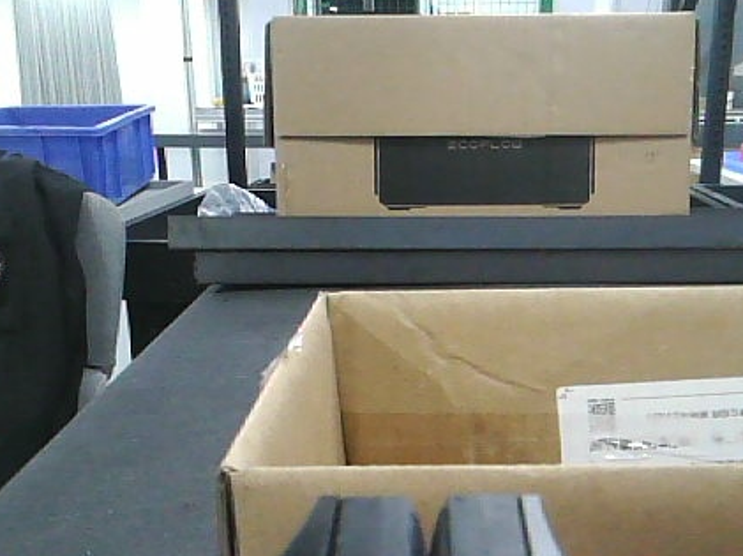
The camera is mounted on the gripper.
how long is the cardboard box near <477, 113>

46.8 centimetres

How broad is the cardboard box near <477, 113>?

21.7 centimetres

